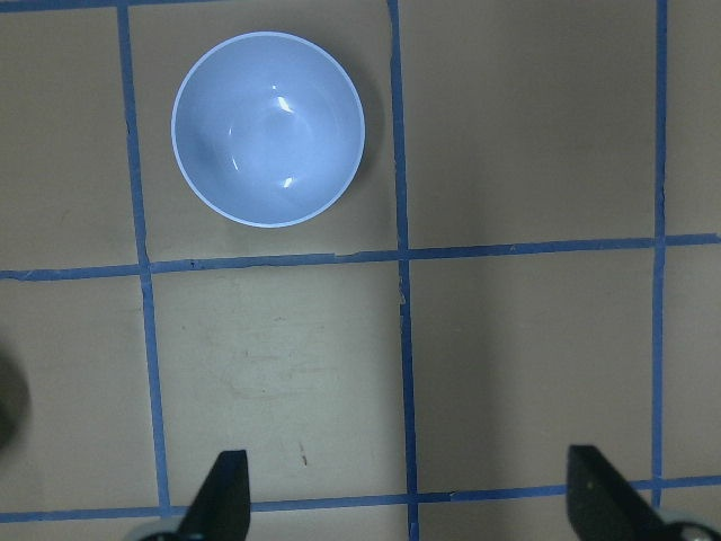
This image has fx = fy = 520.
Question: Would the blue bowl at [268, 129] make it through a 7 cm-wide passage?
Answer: Nope

